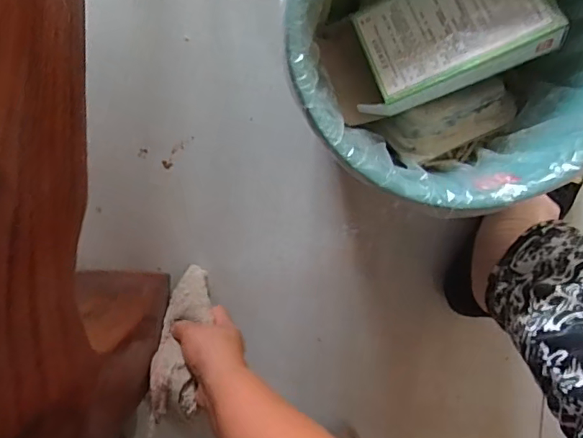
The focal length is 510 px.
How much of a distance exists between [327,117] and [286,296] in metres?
0.320

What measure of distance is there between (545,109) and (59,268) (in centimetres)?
35.8

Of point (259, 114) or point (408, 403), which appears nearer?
point (259, 114)

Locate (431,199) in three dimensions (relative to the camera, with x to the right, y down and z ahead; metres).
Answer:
(0.091, -0.012, 0.331)

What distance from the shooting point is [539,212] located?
1.635ft

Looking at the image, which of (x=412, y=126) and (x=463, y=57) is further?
(x=412, y=126)

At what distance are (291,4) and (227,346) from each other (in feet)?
0.970

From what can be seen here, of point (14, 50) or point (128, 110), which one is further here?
point (128, 110)

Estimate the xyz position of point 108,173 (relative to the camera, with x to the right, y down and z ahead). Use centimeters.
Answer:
(-20.6, -5.1, 58.0)

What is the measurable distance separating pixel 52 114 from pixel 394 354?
20.97 inches

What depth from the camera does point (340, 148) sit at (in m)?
0.327

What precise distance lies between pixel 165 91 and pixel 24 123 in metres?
0.299

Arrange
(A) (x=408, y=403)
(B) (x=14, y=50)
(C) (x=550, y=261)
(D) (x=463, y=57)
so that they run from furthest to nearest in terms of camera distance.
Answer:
(A) (x=408, y=403) → (C) (x=550, y=261) → (D) (x=463, y=57) → (B) (x=14, y=50)

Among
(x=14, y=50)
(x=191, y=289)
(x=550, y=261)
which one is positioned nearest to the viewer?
(x=14, y=50)

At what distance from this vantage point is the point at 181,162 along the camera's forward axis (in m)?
0.583

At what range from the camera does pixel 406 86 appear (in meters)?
0.379

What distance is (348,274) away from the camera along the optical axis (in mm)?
596

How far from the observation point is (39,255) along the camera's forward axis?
303mm

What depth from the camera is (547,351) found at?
1.090 ft

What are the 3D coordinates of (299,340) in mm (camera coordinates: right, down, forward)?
(9, 142, 604)

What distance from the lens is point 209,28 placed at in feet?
1.820

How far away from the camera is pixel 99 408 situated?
0.377 metres

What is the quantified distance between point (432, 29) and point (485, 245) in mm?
230
